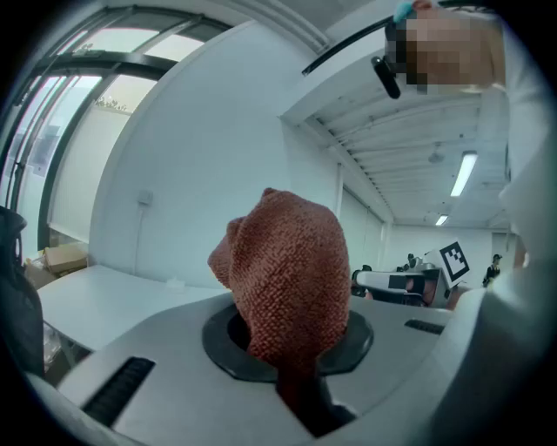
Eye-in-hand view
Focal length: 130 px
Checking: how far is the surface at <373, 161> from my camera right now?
Roughly 1757 mm.
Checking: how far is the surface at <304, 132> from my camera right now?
Roughly 1365 mm.
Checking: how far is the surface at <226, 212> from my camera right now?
Roughly 923 mm.
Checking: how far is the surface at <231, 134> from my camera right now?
Roughly 906 mm.
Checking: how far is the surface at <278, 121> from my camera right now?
Roughly 1150 mm.
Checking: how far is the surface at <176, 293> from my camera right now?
Roughly 559 mm.
